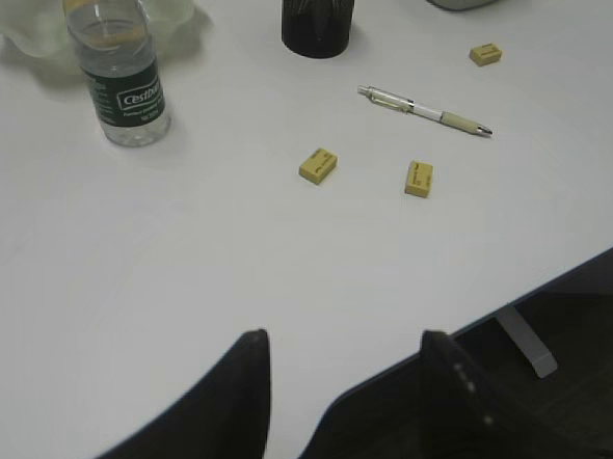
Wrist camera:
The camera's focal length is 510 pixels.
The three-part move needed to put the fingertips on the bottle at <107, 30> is 167 mm left, 76 mm up and 298 mm forward.
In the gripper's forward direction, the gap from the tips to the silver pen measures 439 mm.
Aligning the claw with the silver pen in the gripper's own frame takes 50 mm right and 12 mm up.
